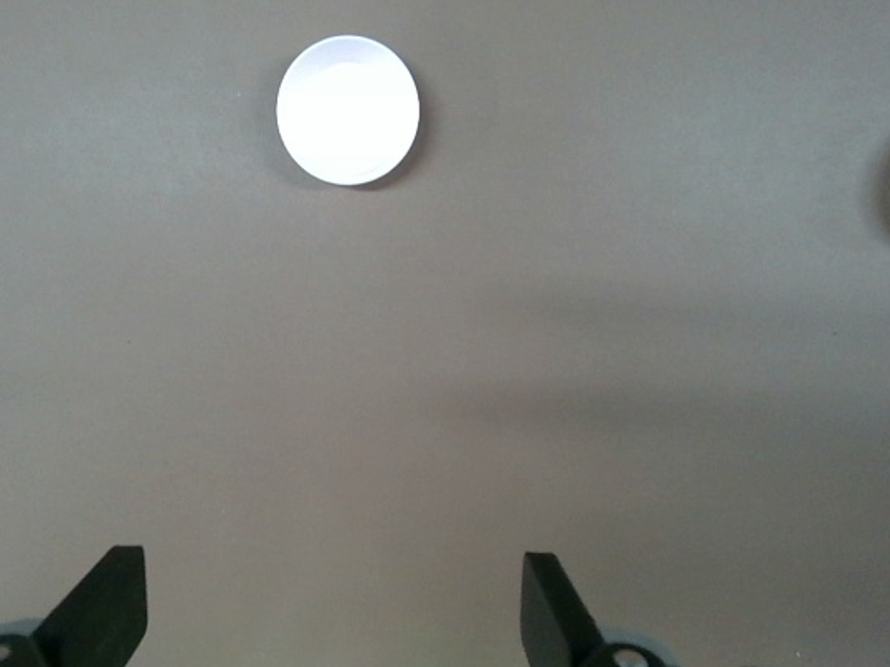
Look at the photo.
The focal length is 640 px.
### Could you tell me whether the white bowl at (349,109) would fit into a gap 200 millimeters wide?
Yes.

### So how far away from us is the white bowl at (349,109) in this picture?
Approximately 563 millimeters.

